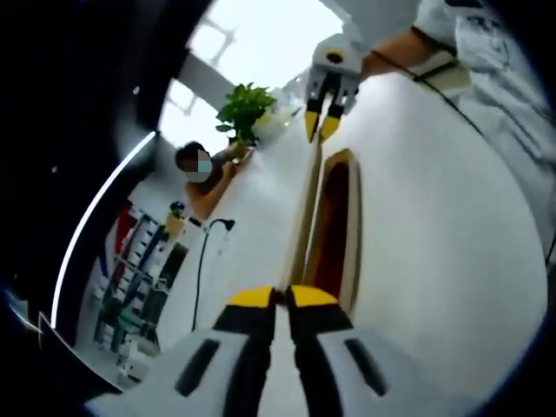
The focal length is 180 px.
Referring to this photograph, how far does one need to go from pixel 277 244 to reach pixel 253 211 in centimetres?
19.7

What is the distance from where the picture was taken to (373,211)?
190 mm

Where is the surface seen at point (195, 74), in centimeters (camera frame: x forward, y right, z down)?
(218.0, -145.8, -222.9)

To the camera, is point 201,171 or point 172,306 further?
point 201,171

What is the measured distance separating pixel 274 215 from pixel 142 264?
15.853 ft

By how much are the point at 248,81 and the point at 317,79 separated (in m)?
2.675

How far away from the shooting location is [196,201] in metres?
1.055

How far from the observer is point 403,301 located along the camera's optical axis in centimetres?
10.8

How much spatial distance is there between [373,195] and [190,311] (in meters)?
0.524

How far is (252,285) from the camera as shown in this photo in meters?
0.278

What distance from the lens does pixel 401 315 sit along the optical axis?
0.331 ft

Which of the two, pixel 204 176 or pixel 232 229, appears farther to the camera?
pixel 204 176

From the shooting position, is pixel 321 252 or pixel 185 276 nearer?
pixel 321 252

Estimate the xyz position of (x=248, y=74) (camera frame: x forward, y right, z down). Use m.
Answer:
(2.127, -0.501, -1.962)

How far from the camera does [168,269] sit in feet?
9.630

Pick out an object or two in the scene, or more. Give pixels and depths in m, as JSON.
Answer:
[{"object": "cutlery case", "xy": [340, 228], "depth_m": 0.198}, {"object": "person", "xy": [201, 174], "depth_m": 1.055}, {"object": "white bench", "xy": [434, 243], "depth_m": 0.112}]

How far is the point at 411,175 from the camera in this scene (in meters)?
0.170

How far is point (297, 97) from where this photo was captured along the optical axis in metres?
1.321
